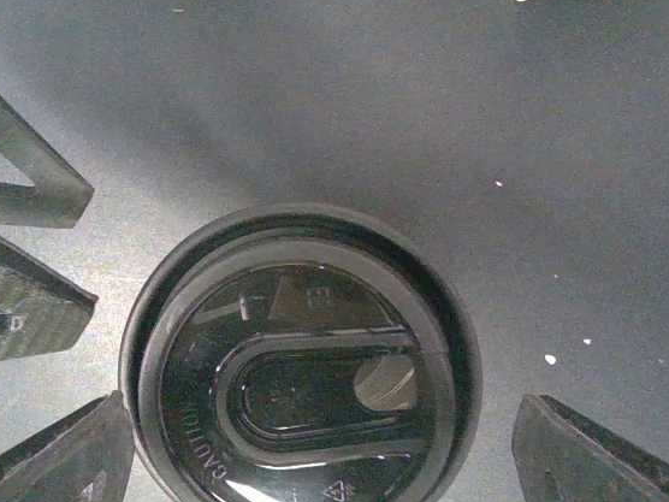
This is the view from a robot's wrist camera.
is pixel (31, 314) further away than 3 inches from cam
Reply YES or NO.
YES
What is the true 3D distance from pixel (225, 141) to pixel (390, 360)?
Roughly 14.1 centimeters
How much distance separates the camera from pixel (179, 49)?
Roughly 20.8 centimeters
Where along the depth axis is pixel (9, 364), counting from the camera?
Roughly 21.2 centimeters
